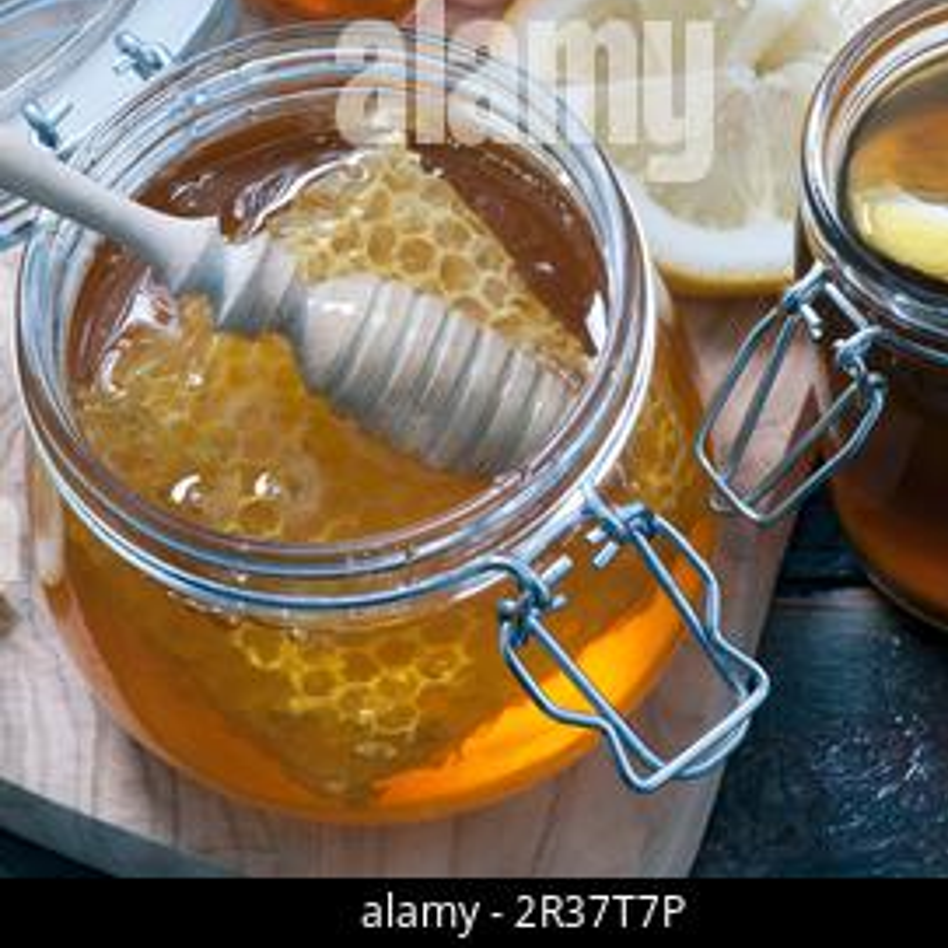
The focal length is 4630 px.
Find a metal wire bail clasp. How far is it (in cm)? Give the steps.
Location: (596, 701)
Opposite edges: (585, 505), (704, 774)
Span in pixels = sqrt((704 - 585)^2 + (774 - 505)^2) = 294 px
Actual span: about 4.5 cm
Distance from the camera = focal length * actual span / span in pixels = 4630 * 4.5 / 294 = 70.9 cm
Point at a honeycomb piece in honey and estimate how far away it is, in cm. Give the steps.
Location: (334, 491)
Opposite edges: (327, 799), (355, 155)
Span in pixels = sqrt((355 - 327)^2 + (799 - 155)^2) = 645 px
Actual span: about 10.1 cm
Distance from the camera = focal length * actual span / span in pixels = 4630 * 10.1 / 645 = 72.5 cm
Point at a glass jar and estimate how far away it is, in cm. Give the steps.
Location: (432, 592)
Opposite edges: (180, 68), (515, 788)
Span in pixels = sqrt((515 - 180)^2 + (788 - 68)^2) = 794 px
Actual span: about 12.5 cm
Distance from the camera = focal length * actual span / span in pixels = 4630 * 12.5 / 794 = 72.9 cm
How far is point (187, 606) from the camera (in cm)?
72.2
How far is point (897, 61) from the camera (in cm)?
75.4
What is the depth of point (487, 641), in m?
0.720
